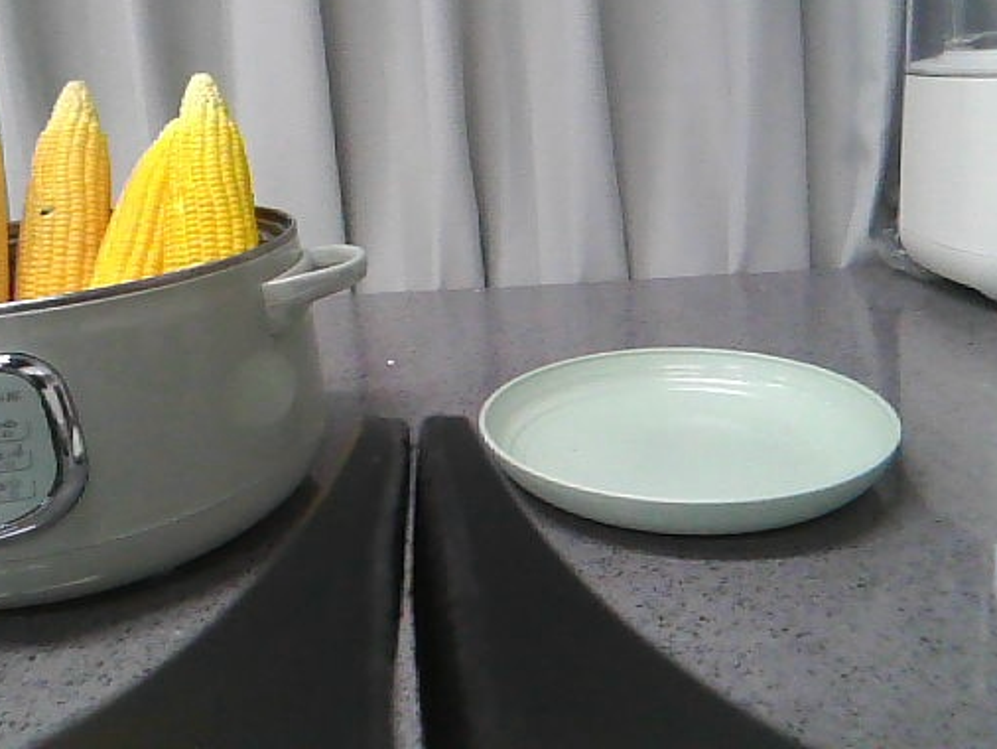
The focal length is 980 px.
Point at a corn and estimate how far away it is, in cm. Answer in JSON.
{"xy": [67, 196], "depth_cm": 53.5}
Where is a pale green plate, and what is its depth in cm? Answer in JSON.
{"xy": [706, 442], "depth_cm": 49.9}
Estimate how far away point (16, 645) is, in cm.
38.7
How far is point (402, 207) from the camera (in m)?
0.894
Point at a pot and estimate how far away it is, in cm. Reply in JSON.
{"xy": [32, 452], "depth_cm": 36.5}
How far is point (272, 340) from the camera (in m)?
0.433
